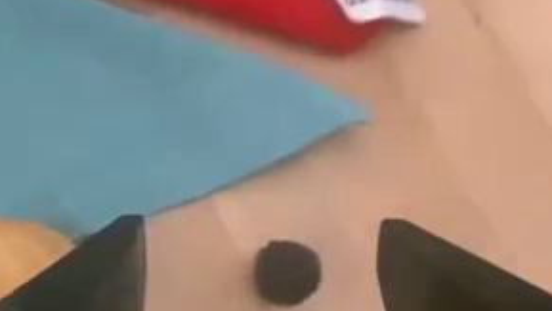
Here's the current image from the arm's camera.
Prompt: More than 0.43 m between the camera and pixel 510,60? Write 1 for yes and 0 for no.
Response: 0

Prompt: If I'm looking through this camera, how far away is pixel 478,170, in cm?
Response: Its depth is about 25.8 cm.

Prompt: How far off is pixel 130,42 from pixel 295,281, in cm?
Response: Around 11.1 cm, point to point.

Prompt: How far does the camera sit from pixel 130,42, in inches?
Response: Somewhere near 9.5 in.

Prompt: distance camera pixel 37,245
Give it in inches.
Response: Somewhere near 7.2 in.

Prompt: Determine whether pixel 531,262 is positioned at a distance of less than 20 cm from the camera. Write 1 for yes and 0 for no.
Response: 0

